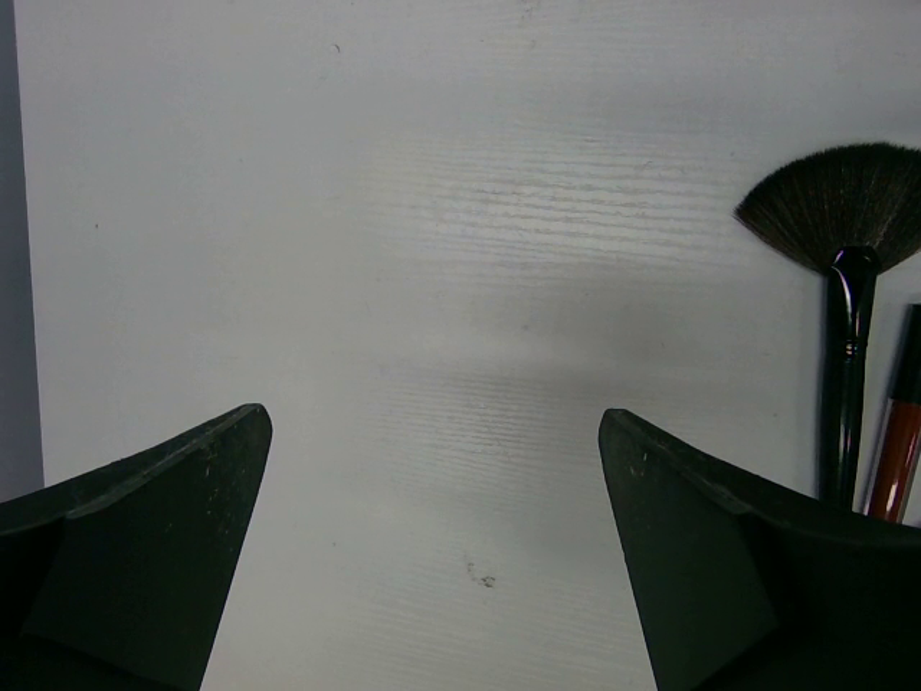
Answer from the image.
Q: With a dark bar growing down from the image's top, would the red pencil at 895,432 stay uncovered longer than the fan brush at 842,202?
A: yes
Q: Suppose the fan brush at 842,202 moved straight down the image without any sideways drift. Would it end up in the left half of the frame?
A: no
